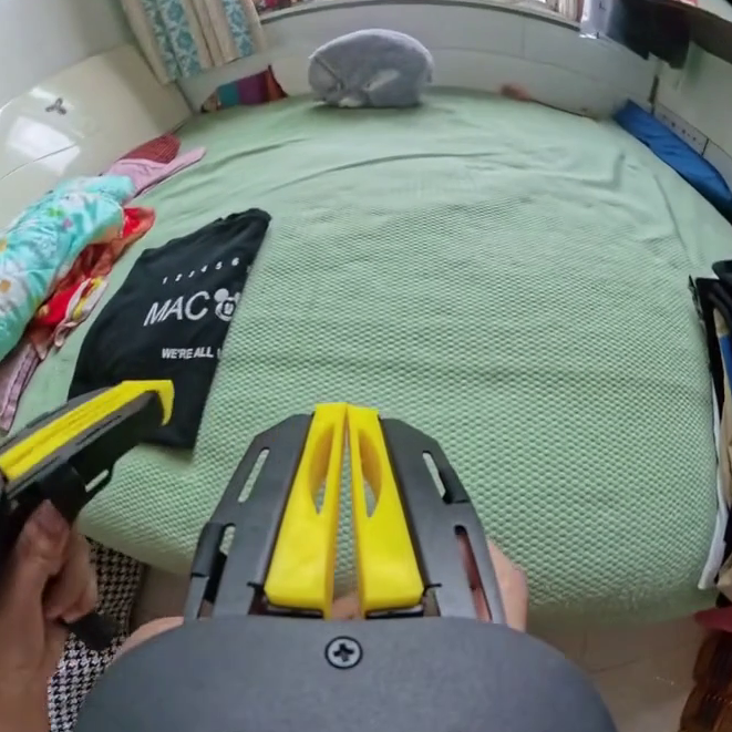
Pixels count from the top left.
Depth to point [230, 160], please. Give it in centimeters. ~72.2cm
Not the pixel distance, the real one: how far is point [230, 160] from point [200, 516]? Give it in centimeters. ~88.3cm
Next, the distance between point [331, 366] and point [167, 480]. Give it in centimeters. ~22.8cm
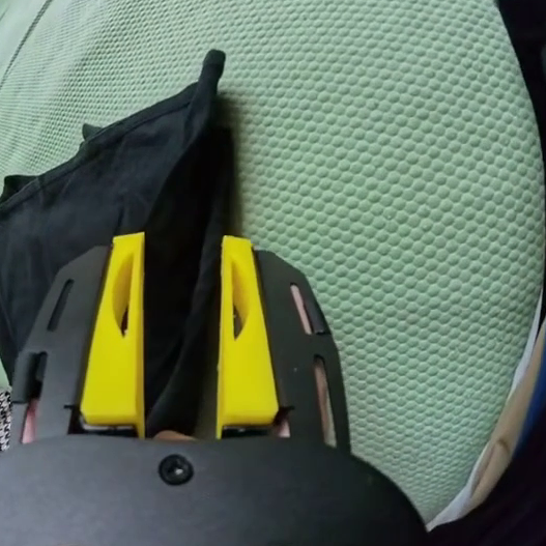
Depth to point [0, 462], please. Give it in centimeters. ~3.3cm
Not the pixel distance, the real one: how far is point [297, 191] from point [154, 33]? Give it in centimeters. ~20.3cm
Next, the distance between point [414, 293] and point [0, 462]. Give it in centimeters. ~19.6cm
